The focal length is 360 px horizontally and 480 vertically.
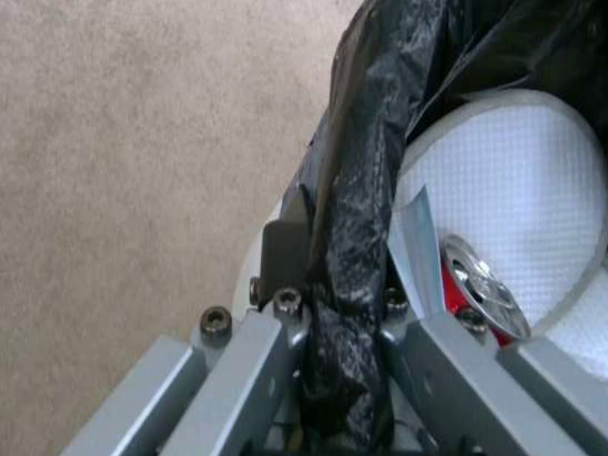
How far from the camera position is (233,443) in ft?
0.215

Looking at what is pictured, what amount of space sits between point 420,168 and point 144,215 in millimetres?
373

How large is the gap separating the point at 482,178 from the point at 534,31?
0.059 m

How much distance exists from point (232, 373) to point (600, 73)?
197 millimetres

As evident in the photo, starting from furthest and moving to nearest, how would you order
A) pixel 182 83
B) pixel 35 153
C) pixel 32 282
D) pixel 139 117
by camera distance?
pixel 182 83, pixel 139 117, pixel 35 153, pixel 32 282

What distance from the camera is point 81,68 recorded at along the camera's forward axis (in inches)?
18.72

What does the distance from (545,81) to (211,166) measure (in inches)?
17.02

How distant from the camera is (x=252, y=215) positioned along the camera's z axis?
54.2 cm

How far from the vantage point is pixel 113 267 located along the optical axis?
1.378 feet

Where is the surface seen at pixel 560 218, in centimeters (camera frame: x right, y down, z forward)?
(13.7, -0.4, 20.1)

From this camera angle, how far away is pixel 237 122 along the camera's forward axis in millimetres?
582

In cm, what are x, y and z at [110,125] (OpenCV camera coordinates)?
(-26.2, -10.4, 47.1)

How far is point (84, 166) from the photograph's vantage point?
43.8 cm

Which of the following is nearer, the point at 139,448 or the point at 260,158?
the point at 139,448

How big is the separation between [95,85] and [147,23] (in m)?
0.130

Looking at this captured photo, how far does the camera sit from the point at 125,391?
0.233ft

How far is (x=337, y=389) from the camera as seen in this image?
0.087 metres

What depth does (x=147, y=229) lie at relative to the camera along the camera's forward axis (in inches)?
17.89

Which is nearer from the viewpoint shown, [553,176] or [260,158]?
[553,176]

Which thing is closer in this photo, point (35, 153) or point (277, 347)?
point (277, 347)

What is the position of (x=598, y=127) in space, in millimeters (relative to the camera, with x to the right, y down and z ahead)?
(149, -38, 190)

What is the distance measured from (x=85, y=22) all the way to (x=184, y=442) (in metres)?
0.588

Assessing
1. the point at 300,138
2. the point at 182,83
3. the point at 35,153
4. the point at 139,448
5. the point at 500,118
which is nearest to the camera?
the point at 139,448
